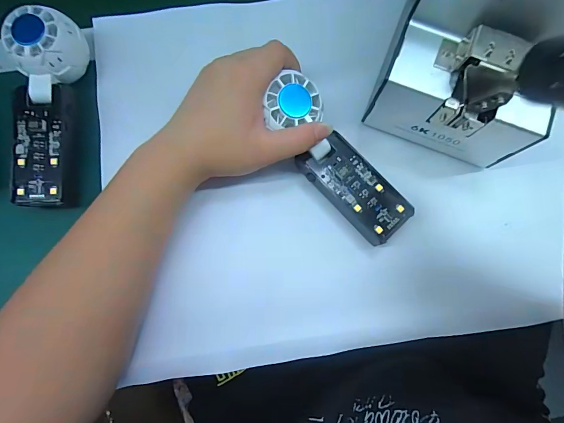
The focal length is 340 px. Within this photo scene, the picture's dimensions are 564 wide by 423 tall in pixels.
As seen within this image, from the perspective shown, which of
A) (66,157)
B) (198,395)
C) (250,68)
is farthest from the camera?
(198,395)

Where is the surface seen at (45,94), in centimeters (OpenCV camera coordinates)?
(-21.6, -10.6, 31.1)

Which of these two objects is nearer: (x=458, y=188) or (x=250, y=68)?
(x=250, y=68)

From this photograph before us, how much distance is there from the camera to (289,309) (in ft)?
1.050

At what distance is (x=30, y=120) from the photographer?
300 millimetres

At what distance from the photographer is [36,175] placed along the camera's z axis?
0.965 feet

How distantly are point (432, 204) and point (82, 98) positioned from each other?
351 mm

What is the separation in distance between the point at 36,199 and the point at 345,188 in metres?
0.267

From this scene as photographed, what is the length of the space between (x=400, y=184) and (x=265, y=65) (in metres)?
0.170

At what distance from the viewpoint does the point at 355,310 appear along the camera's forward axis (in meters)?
0.321

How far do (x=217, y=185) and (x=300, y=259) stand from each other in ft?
0.345

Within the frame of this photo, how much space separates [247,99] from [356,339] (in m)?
0.233

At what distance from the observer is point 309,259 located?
0.326m

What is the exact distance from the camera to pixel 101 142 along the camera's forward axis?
32.8 cm

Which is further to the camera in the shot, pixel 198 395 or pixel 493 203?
pixel 198 395

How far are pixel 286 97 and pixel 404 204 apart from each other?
0.443ft

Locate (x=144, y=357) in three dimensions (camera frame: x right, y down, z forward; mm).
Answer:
(-113, 120, 279)

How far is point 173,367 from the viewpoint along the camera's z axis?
288 mm

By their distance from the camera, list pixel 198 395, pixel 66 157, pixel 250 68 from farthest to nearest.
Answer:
pixel 198 395, pixel 66 157, pixel 250 68

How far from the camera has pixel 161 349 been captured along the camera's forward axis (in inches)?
11.22

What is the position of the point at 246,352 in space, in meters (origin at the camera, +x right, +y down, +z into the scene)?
(-0.032, 0.127, 0.308)

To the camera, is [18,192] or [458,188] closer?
[18,192]

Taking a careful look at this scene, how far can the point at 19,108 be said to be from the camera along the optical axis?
296 millimetres
